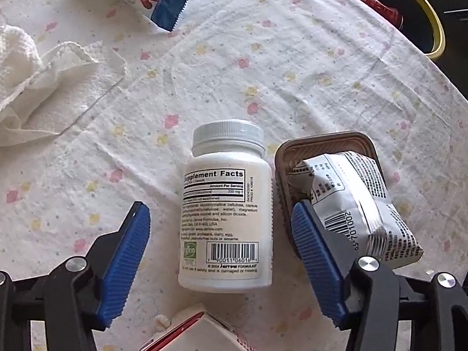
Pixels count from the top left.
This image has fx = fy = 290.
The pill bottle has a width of forty-three millimetres.
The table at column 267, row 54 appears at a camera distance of two hundred thirteen millimetres.
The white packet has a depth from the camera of one hundred twenty-four millimetres.
